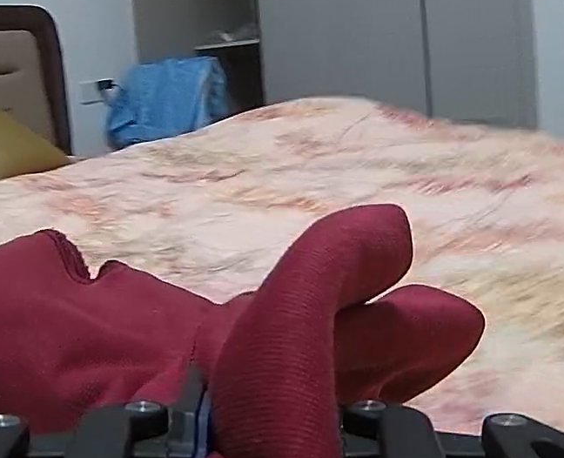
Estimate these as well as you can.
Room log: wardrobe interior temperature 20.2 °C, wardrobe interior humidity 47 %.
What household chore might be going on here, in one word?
Laundry
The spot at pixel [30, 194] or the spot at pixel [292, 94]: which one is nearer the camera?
The spot at pixel [30, 194]
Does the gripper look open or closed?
Closed on the fabric
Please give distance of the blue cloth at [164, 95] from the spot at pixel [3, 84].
3 ft
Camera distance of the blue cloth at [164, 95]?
9 ft
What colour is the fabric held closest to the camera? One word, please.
Maroon
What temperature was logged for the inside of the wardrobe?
The inside of the wardrobe was logged at 20.2 °C.
